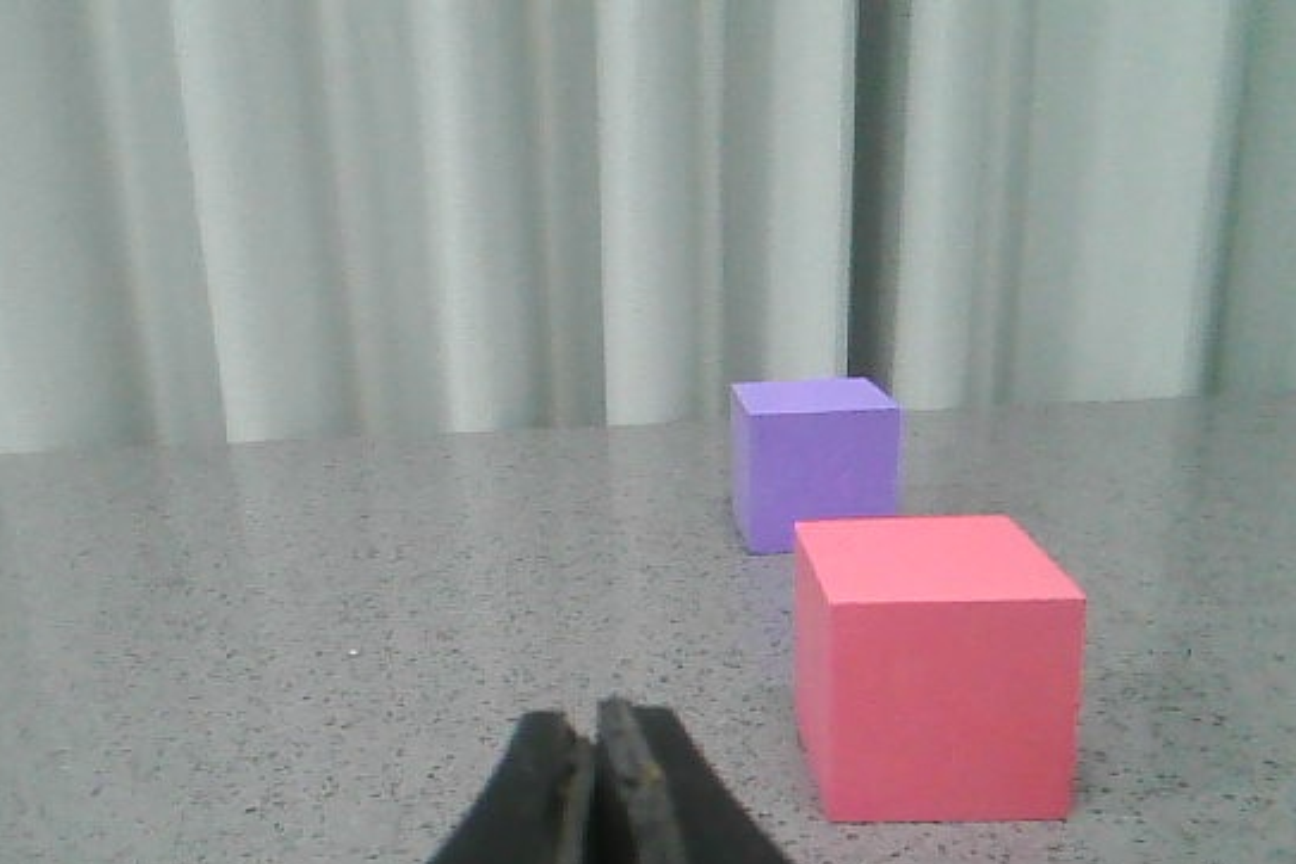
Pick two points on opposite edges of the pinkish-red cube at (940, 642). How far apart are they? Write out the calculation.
Physical size ≈ 8.1 cm
Endpoints: (940, 519), (940, 819)
Size in pixels = 819 - 519 = 300 px
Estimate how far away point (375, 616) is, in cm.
44.2
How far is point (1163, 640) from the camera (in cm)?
39.0
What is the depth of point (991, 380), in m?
0.74
